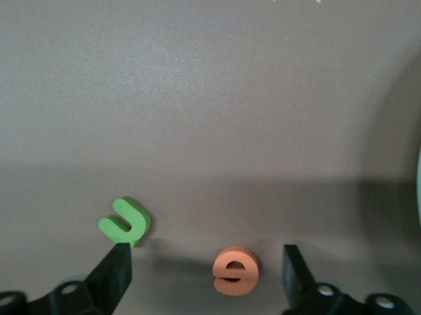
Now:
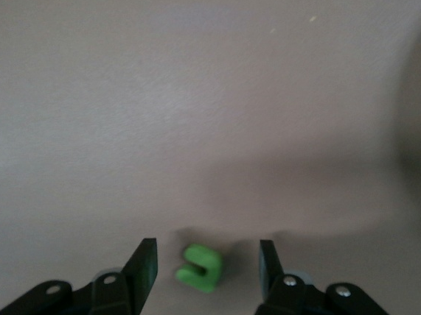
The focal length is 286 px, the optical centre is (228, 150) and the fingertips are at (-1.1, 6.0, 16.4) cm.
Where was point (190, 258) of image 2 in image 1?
[118, 210]
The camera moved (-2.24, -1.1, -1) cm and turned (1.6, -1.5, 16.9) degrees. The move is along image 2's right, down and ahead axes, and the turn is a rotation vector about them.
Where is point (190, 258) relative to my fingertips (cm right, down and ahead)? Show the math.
In image 1: (118, 210)
Lens distortion: small
Without the rotation = (118, 210) rotated by (-1.6, 1.5, -16.9) degrees = (149, 246)
Shift in x = 149 − 190 = -41 px
Pixels from centre = 149 − 228 = -79 px
Depth = (focal length × move right − pixels from centre × move ahead) ÷ shift = (286 × (-2.24) − (-79) × (-1)) ÷ (-41) = (-640.64 − 79) ÷ (-41) = -719.64 ÷ (-41) = 17.6 cm
Right of the camera = (x − centre x) × depth ÷ focal length = (190 − 228) × 17.6 ÷ 286 = -2.3 cm
Down from the camera = (y − centre y) × depth ÷ focal length = (258 − 150) × 17.6 ÷ 286 = 6.6 cm
Offset = (right, down, depth) − fingertips = (-2.3, 6.6, 17.6) − (-1.1, 6.0, 16.4) = (-1.2, 0.6, 1.2) cm
Would the fingertips close on that exact spot? maybe
